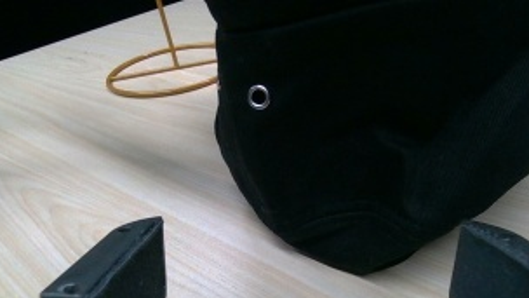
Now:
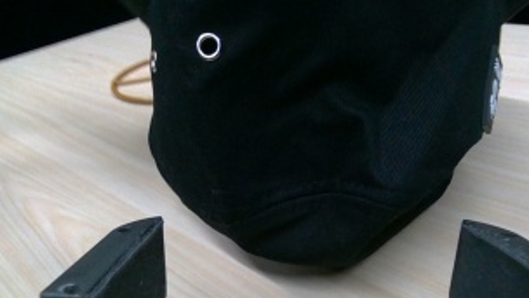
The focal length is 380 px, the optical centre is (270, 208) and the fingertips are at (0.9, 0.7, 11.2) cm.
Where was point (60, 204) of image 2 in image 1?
[56, 194]
